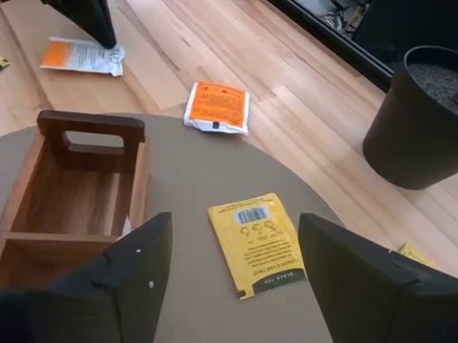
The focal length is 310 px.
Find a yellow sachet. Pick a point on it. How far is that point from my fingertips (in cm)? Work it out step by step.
Where the fingertips would meet: pixel (240, 226), depth ~ 10.9 cm
Yellow sachet: pixel (254, 228), depth ~ 24.5 cm
Forward = object depth - fingertip depth = 24.5 - 10.9 = 13.6 cm
Right of the fingertips ~ 2.4 cm
Down from the fingertips ~ 2.5 cm
Straight-line distance = sqrt(forward**2 + right**2 + down**2) = sqrt(13.6**2 + 2.4**2 + 2.5**2) = 14.0 cm
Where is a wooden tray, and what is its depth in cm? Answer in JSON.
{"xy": [80, 186], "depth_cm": 23.8}
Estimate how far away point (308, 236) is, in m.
0.099
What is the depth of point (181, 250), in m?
0.230
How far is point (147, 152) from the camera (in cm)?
22.1
